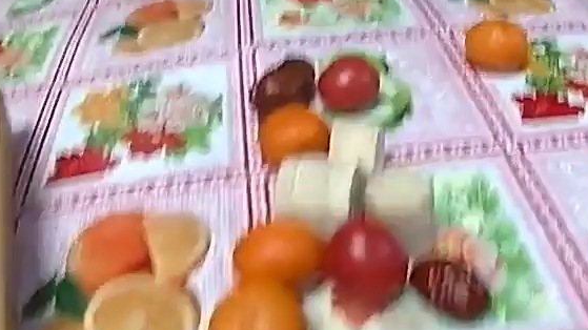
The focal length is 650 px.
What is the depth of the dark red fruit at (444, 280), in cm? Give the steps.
Real size ≈ 2.9 cm
Edge pixels: (424, 259), (481, 317)
Size in the image = √((481 − 424)² + (317 − 259)²) = 81 px
Distance from the camera = focal length × real size / size in the image = 650 × 2.9 / 81 = 23.3 cm
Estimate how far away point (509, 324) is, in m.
0.236
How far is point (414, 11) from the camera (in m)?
0.418
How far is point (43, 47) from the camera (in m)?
0.406
